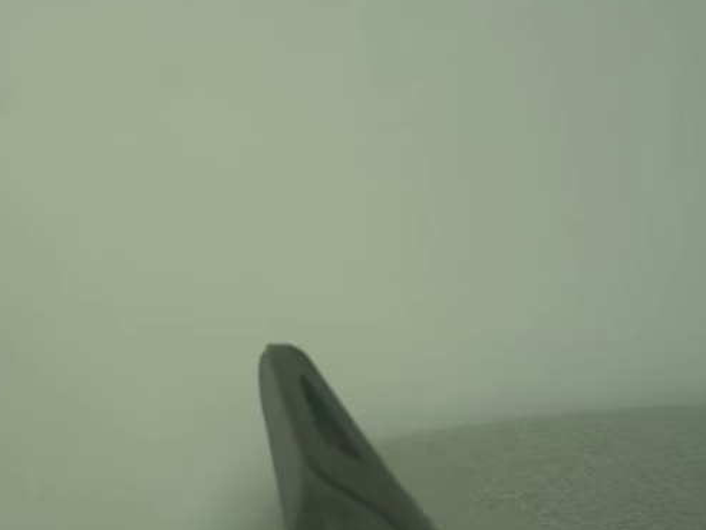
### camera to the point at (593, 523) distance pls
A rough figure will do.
35 centimeters

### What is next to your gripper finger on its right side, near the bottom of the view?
A grey, textured surface is next to the finger.

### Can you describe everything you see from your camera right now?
Most of my view is a plain, pale greenish-grey expanse with no clear details. A dark gripper finger points up from the bottom, and a grey, rough-looking surface with a curved edge fills the lower right corner.

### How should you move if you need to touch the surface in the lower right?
Slowly, with light contact.

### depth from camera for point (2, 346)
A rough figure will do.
41 centimeters

